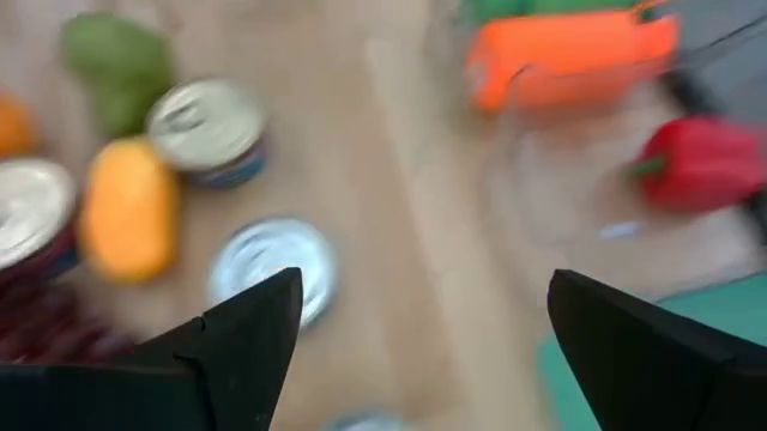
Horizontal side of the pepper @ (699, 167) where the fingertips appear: left
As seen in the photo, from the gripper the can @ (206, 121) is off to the left.
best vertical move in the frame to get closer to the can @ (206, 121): up
